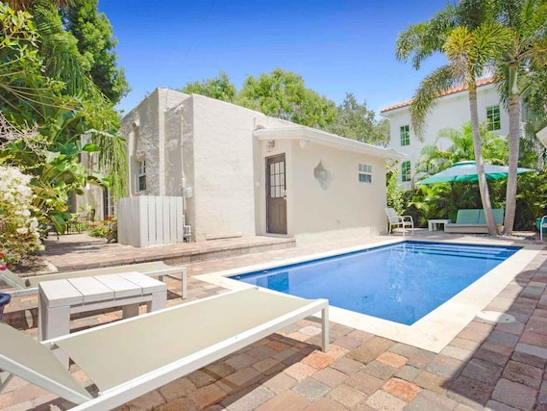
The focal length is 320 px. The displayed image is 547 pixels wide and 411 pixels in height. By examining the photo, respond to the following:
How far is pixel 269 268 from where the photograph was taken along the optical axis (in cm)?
787

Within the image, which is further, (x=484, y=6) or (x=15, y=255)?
(x=484, y=6)

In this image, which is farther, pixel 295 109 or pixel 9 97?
pixel 295 109

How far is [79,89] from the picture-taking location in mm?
9250

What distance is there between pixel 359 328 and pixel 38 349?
10.1 feet

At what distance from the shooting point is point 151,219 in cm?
987

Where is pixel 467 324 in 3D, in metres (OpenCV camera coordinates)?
(2.34, 1.43, 3.79)

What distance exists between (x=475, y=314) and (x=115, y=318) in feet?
15.5

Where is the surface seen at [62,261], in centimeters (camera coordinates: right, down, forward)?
(-471, 125, 734)

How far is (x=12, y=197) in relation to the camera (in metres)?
4.10

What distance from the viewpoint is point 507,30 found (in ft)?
35.5

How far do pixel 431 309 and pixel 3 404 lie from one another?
17.7 ft

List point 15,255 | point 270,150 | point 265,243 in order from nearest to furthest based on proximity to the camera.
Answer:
1. point 15,255
2. point 265,243
3. point 270,150

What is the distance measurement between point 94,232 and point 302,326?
1270 cm

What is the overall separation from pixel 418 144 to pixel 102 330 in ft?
79.4

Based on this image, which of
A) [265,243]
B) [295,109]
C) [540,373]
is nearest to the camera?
[540,373]

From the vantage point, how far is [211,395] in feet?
8.36

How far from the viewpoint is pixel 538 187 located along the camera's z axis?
14.1 m

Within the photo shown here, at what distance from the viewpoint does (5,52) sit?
24.4ft

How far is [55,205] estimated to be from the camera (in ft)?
23.9

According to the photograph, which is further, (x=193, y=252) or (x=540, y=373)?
(x=193, y=252)

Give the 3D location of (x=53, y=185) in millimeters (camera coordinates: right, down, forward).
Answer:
(-5399, -497, 8056)

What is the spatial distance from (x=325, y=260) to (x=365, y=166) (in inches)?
270
